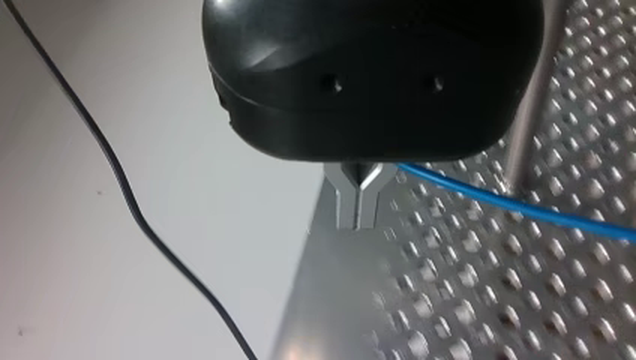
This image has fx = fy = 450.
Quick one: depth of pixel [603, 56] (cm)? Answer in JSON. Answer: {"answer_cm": 29.4}
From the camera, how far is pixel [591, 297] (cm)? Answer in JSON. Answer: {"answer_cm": 21.7}
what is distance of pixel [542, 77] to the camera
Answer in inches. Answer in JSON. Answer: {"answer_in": 7.5}
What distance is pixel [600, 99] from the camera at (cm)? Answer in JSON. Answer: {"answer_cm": 27.7}
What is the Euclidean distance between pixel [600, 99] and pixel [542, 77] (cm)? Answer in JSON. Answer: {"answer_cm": 11.5}
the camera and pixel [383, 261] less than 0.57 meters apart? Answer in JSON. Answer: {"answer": true}
